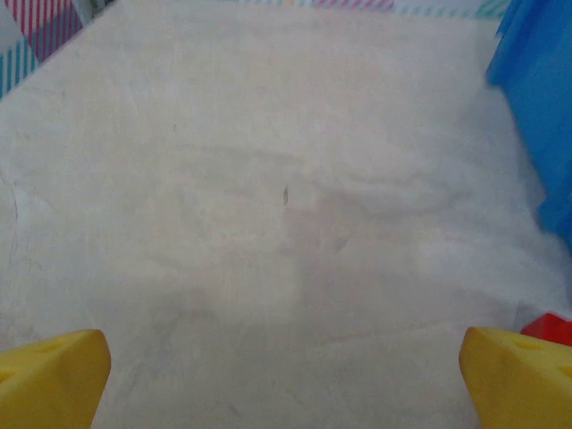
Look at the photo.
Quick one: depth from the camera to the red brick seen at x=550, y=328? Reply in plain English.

Looking through the camera, the red brick seen at x=550, y=328 is about 0.131 m away.

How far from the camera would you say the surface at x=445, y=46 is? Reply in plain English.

In this image, the depth of the surface at x=445, y=46 is roughly 0.303 m.

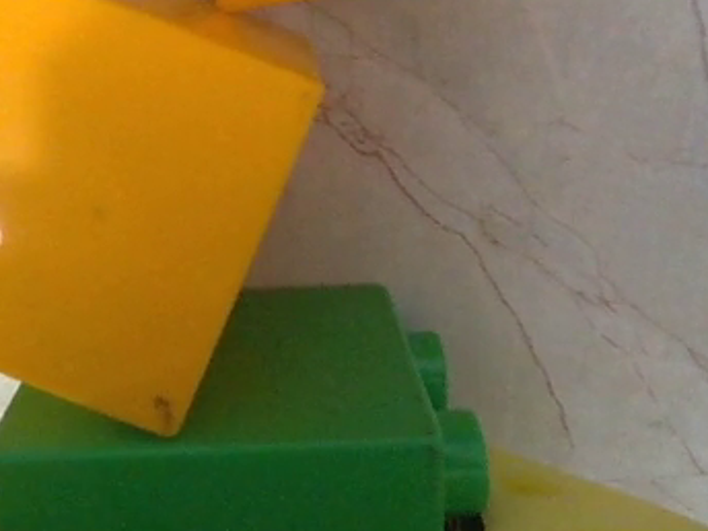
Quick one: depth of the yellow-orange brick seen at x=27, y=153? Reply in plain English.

Looking through the camera, the yellow-orange brick seen at x=27, y=153 is about 0.059 m away.

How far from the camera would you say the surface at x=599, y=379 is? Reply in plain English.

In this image, the depth of the surface at x=599, y=379 is roughly 0.103 m.

